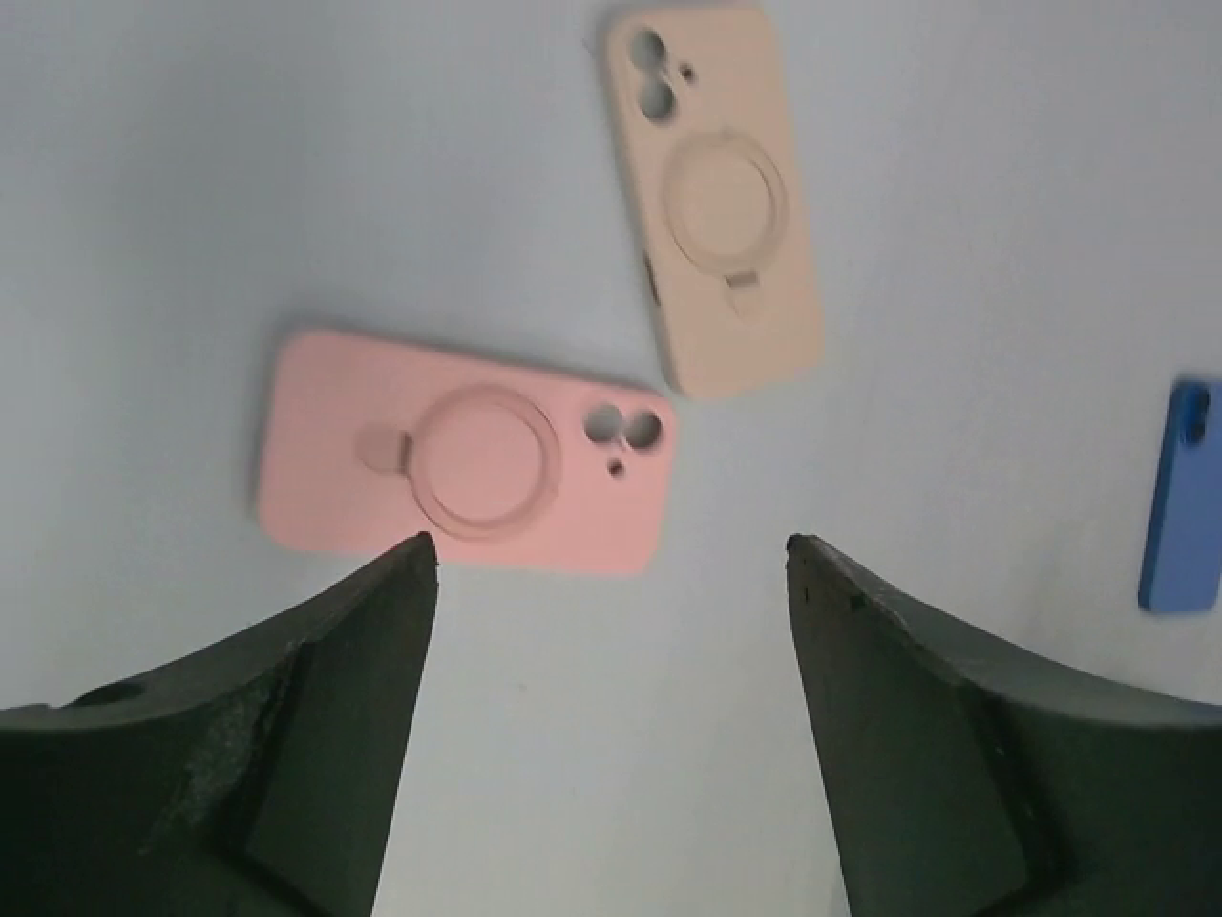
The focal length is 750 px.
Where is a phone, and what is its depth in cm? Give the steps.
Pixel: (524, 467)
Edges: (265, 432), (663, 498)
Span in the image = √((663 − 265)² + (498 − 432)²) = 403 px
Physical span ≈ 14.9 cm
Depth = focal length × physical span ÷ span in the image = 750 × 14.9 ÷ 403 = 27.7 cm
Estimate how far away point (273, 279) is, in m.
0.25
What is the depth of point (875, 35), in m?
0.33
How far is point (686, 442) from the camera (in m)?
0.32
